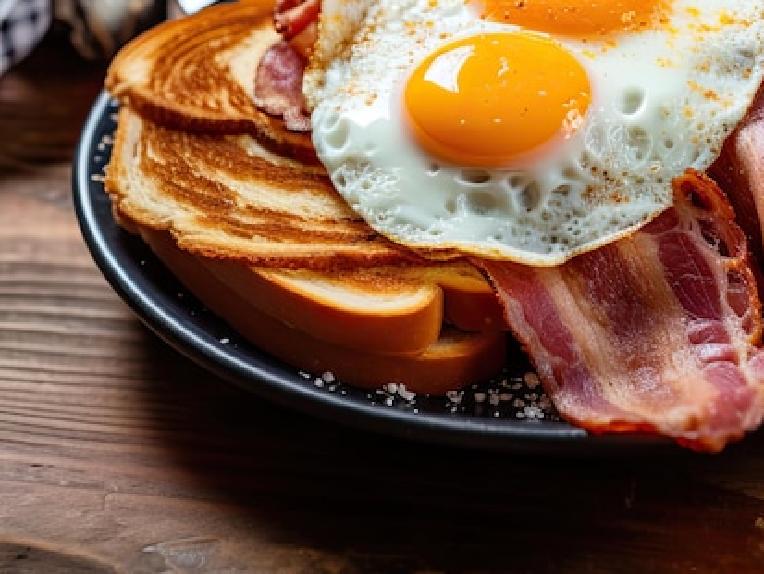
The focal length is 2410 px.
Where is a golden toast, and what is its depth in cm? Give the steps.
Position in the image: (280, 219)
Opposite edges: (117, 56), (446, 389)
Span in the image = sqrt((446 - 117)^2 + (389 - 56)^2) = 468 px
Physical span ≈ 11.7 cm
Depth = focal length * physical span / span in the image = 2410 * 11.7 / 468 = 60.2 cm
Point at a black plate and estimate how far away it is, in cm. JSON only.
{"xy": [518, 411], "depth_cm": 57.3}
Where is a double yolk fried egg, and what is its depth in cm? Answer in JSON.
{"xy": [529, 76], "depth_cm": 61.6}
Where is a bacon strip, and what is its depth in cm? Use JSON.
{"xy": [650, 326], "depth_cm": 58.6}
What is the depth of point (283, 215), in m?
0.609
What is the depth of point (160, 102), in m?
0.641
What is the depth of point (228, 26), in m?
0.687
